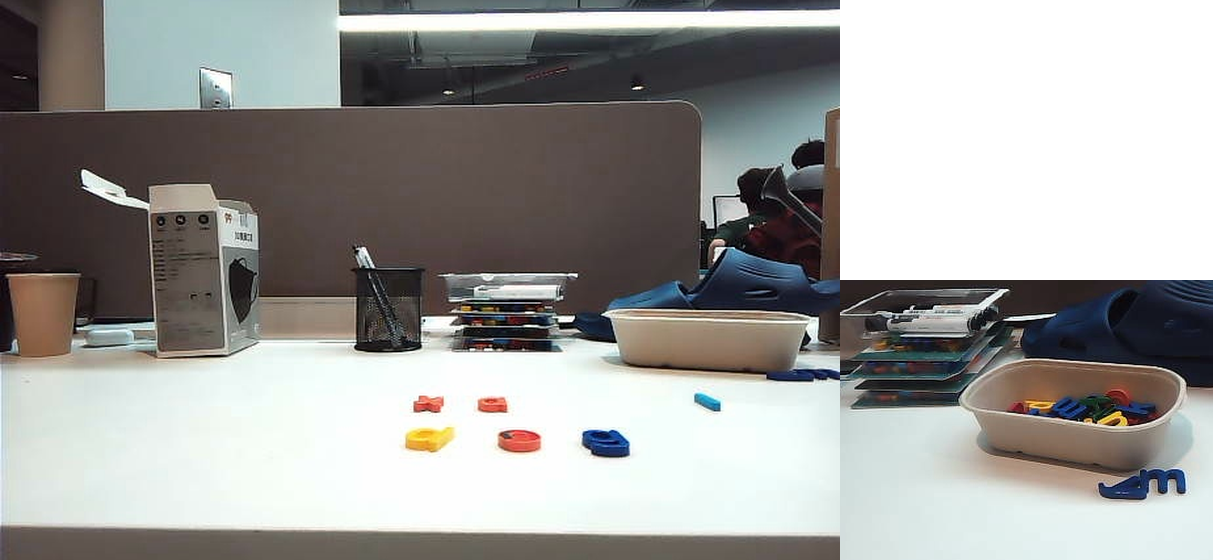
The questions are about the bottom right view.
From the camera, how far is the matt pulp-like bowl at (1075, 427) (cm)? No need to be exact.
Maybe 38 centimeters.
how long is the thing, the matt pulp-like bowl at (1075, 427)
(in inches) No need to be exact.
Somewhere around 7 inches.
